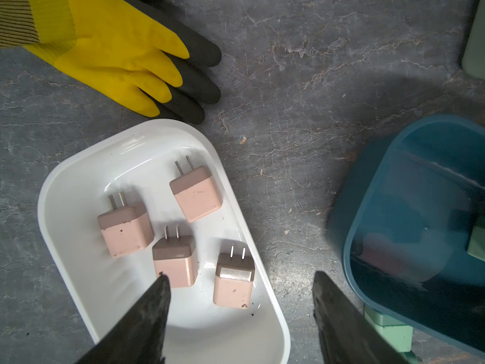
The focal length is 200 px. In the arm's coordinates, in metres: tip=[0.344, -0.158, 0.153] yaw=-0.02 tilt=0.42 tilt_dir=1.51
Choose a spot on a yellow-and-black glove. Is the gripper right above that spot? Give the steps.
Yellow-and-black glove: at (113, 43)
Spot straight below the gripper: (235, 219)
Offset right in the image ≈ -0.120 m
Offset up in the image ≈ 0.171 m
Image right, in the arm's axes = (cos(yaw), sin(yaw)) = (cos(-0.02), sin(-0.02)) = (1.000, -0.020)
Image up, in the arm's axes = (-sin(yaw), cos(yaw)) = (0.020, 1.000)
Move = offset right * image right + offset up * image up = -0.120 * (1.000, -0.020) + 0.171 * (0.020, 1.000) = (-0.117, 0.173) m
New position = tip + move = (0.344, -0.158) + (-0.117, 0.173) = (0.227, 0.015) m
Distance to move = sqrt((-0.117)^2 + 0.173^2) = 0.209 m
Lined up (within 0.02 m)? 0.209 >= 0.02, so no
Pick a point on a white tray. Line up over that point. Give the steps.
White tray: at (212, 334)
Spot straight below the gripper: (235, 219)
Offset right in the image ≈ -0.028 m
Offset up in the image ≈ -0.131 m
Image right, in the arm's axes = (cos(yaw), sin(yaw)) = (cos(-0.02), sin(-0.02)) = (1.000, -0.020)
Image up, in the arm's axes = (-sin(yaw), cos(yaw)) = (0.020, 1.000)
Move = offset right * image right + offset up * image up = -0.028 * (1.000, -0.020) + (-0.131) * (0.020, 1.000) = (-0.031, -0.130) m
New position = tip + move = (0.344, -0.158) + (-0.031, -0.130) = (0.313, -0.288) m
Distance to move = sqrt((-0.031)^2 + (-0.130)^2) = 0.134 m
Lined up to begin with (within 0.02 m)? 0.134 >= 0.02, so no
